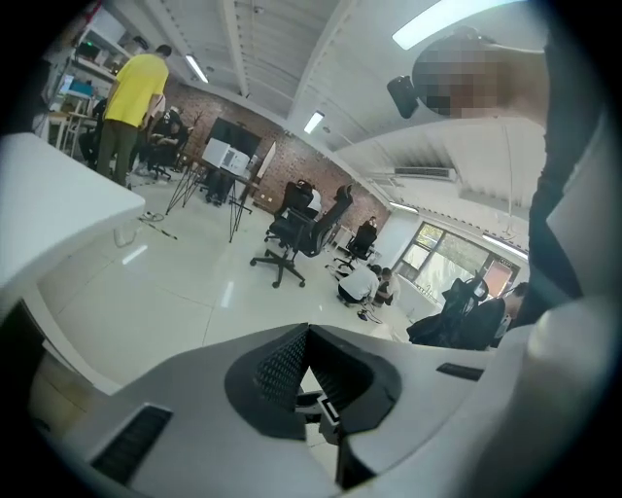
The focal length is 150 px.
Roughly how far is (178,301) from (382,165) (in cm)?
497.2

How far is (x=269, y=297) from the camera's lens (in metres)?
1.28

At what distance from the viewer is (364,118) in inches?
88.68

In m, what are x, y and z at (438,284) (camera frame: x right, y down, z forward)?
(3.905, 1.086, 3.591)

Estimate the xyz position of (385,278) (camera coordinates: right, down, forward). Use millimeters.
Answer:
(1244, 497, 2281)

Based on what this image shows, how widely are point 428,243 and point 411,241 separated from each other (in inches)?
23.98

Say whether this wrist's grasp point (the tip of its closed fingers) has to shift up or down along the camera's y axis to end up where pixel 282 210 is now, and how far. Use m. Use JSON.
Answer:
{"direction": "up", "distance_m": 0.664}

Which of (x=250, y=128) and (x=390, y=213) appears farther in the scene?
(x=390, y=213)

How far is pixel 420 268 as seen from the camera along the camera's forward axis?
4302 millimetres

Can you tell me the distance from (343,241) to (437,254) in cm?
326.0

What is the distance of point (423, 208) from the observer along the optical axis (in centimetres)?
448.0

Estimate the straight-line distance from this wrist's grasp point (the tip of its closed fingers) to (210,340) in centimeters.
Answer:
91.4

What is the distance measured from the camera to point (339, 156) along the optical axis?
4340 mm

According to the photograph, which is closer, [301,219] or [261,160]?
[301,219]

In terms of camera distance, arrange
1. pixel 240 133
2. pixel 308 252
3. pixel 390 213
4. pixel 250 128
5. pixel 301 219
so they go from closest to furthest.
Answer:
pixel 301 219
pixel 308 252
pixel 240 133
pixel 250 128
pixel 390 213

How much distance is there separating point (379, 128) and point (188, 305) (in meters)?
3.89

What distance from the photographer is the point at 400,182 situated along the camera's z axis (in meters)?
3.55

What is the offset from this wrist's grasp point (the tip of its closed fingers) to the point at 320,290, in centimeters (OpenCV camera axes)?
(11.3, 49.4, 178.6)

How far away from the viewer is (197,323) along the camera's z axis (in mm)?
689

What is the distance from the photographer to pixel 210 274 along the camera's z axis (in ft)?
3.56

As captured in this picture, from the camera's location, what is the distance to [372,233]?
355.0 cm

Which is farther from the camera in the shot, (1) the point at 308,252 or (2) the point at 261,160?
(2) the point at 261,160

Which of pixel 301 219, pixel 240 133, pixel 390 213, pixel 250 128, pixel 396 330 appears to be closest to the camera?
pixel 301 219

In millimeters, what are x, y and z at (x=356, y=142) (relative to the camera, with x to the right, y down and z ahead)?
(1123, -2660, 3103)

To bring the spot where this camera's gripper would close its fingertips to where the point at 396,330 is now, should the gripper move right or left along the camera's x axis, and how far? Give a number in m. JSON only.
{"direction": "right", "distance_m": 1.322}

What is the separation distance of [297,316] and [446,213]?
5236 mm

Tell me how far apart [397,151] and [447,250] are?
3.46m
